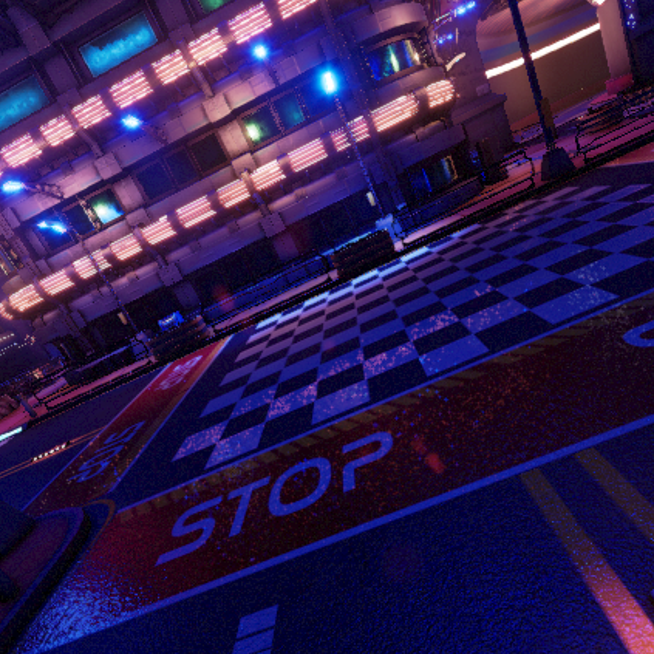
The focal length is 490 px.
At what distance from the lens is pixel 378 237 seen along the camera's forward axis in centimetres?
1771

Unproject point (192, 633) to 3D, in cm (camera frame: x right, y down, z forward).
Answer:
(-116, 265, 400)

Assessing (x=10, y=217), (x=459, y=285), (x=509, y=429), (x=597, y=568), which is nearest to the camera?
(x=597, y=568)

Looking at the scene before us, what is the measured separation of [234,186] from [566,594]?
19.8 m

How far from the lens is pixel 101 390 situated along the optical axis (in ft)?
63.2

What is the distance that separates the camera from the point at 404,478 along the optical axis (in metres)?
4.79

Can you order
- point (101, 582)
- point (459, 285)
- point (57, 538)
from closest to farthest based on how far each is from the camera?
point (101, 582), point (57, 538), point (459, 285)

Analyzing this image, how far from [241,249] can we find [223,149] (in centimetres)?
399

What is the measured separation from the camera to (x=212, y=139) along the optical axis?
71.3ft

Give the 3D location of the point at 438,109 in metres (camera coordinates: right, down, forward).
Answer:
(4.64, -8.80, 21.64)

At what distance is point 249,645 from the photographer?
11.7 feet

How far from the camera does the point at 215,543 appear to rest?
5.22m

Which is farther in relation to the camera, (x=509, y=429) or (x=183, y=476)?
(x=183, y=476)

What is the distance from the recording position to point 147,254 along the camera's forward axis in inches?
859

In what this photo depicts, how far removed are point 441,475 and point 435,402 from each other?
159cm

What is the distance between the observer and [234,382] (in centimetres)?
1160

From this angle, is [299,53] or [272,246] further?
[272,246]

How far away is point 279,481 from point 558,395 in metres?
3.36

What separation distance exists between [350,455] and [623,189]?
10.6m

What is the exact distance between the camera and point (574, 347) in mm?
5820

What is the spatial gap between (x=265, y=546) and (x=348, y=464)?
134 cm

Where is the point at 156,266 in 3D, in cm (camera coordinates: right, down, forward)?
(-733, -246, 2229)

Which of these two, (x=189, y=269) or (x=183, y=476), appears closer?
(x=183, y=476)
